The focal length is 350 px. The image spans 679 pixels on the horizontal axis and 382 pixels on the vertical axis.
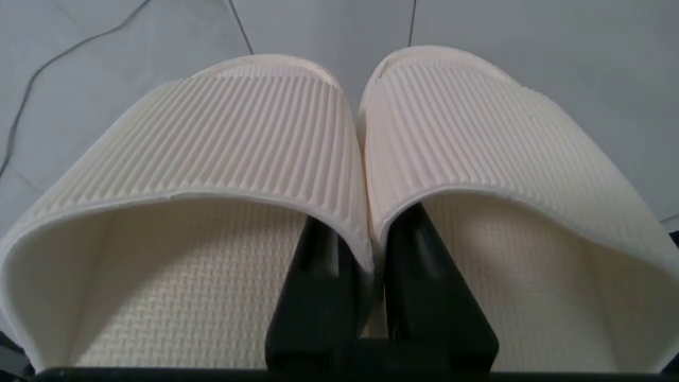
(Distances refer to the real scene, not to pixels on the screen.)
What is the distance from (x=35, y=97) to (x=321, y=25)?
922mm

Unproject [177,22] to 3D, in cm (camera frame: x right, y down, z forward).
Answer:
(-42.7, -44.8, 92.0)

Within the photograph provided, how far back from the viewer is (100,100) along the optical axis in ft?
2.799

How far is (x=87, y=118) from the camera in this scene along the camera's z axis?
836 millimetres

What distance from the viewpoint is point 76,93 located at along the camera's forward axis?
87.2 centimetres

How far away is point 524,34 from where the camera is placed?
0.315 meters

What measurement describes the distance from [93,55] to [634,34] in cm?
112.4

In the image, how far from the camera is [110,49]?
91.7 centimetres

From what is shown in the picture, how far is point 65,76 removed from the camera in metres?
0.901

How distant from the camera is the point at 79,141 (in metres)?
0.815

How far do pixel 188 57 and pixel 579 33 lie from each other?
33.11 inches

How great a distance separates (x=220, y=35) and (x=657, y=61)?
0.876 m

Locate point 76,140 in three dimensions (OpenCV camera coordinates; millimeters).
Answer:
(-620, -117, 816)

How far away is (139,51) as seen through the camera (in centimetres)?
90.0

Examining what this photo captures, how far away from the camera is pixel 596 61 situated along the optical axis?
29.5 cm

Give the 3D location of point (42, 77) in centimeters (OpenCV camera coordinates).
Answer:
(-78.2, -29.7, 91.0)
